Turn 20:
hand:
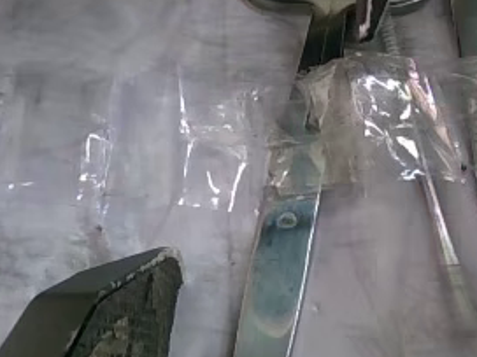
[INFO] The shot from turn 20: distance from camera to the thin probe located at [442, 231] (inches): 4.2
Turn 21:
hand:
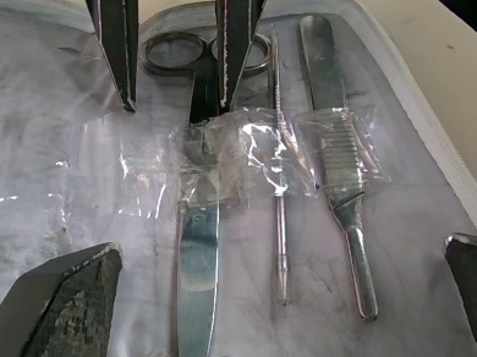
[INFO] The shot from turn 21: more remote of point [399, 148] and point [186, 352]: point [399, 148]
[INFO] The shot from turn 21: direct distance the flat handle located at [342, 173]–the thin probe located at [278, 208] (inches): 0.8
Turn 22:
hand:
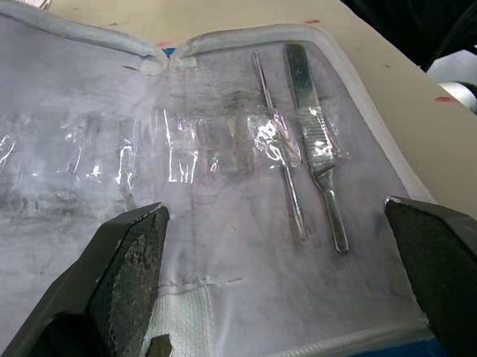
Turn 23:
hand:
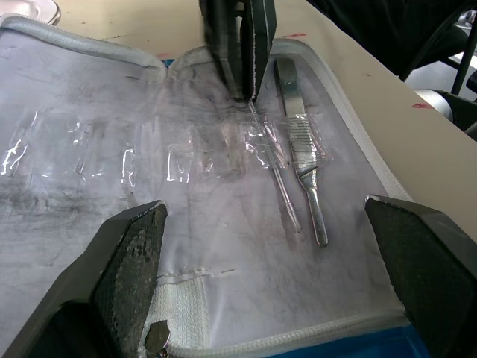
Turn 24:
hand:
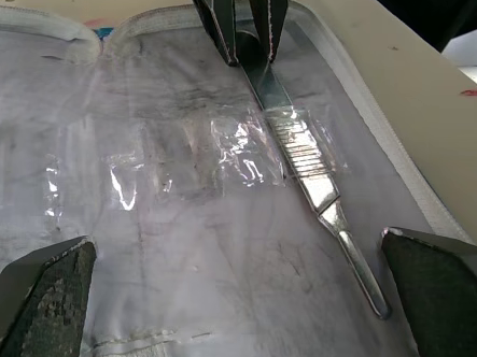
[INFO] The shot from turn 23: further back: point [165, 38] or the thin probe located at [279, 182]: point [165, 38]
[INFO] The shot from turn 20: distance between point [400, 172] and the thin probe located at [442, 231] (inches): 0.6
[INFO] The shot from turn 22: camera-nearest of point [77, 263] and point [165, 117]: point [77, 263]
